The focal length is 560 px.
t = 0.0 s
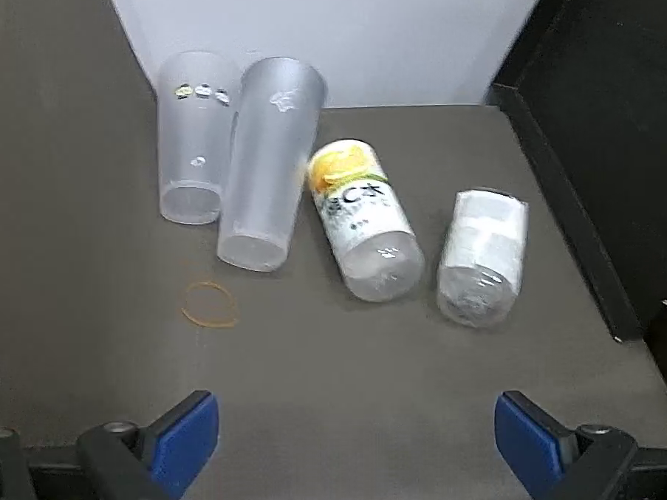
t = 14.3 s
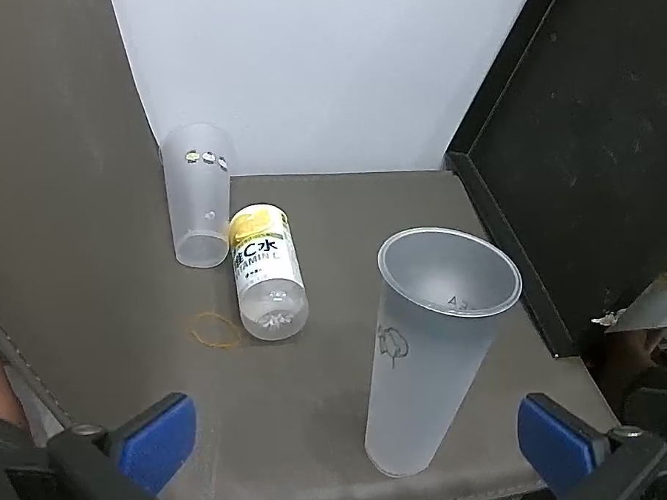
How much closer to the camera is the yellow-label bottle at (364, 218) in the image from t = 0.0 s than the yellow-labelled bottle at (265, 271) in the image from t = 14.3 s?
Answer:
7.1 centimeters
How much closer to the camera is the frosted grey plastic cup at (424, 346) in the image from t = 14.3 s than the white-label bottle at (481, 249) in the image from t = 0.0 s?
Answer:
8.8 centimeters
